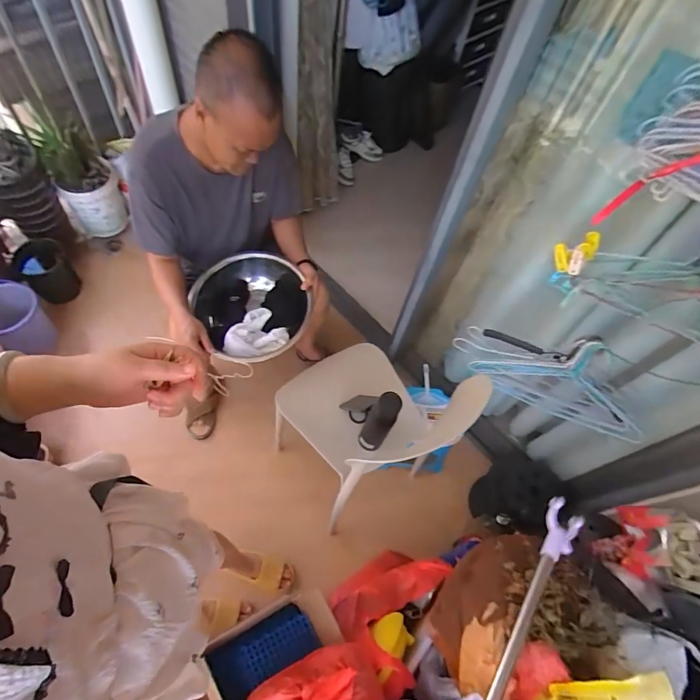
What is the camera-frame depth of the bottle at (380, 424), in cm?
100.8
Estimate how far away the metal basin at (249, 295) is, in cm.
122.5
